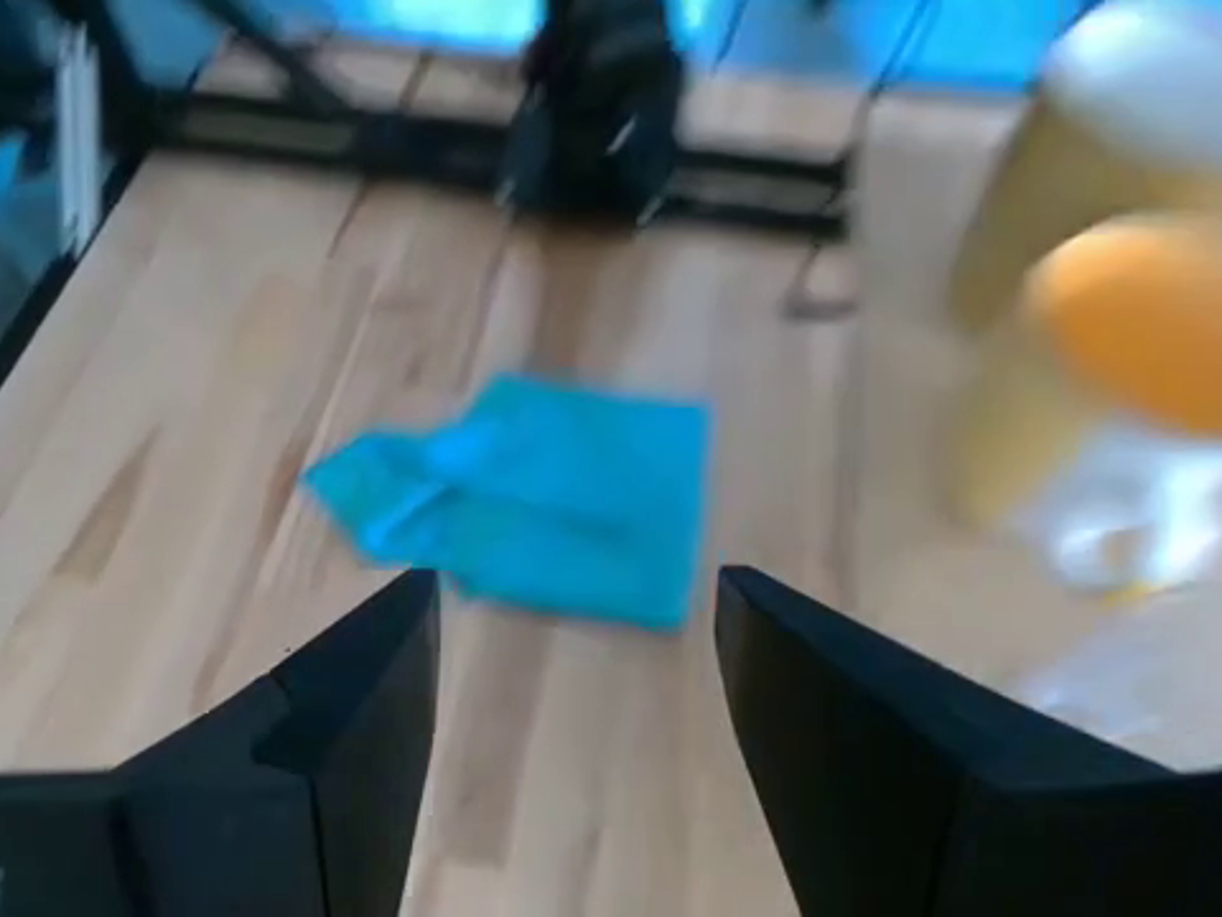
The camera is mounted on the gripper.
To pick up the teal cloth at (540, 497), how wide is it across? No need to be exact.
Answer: 14 centimetres.
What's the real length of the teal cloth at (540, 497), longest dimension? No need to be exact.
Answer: 23 centimetres.
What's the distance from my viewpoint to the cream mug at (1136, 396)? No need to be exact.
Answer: 24 centimetres.
